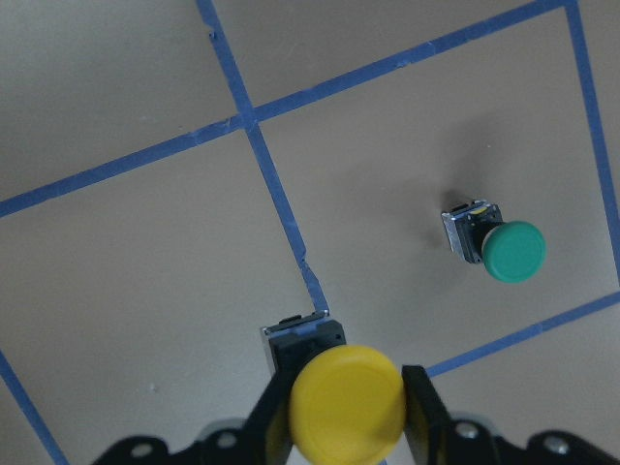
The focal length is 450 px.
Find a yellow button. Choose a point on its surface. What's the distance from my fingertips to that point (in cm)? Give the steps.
Where the fingertips would meet: pixel (345, 394), depth: about 16.0 cm
Yellow button: pixel (347, 394), depth: about 13.9 cm
Forward = object depth - fingertip depth = 13.9 - 16.0 = -2.1 cm
Right of the fingertips: about -0.1 cm
Down from the fingertips: about -0.7 cm
Straight-line distance = sqrt(forward^2 + right^2 + down^2) = sqrt((-2.1)^2 + (-0.1)^2 + (-0.7)^2) = 2.2 cm
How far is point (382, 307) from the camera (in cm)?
35.0
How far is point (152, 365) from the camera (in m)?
0.346
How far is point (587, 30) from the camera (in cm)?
31.4
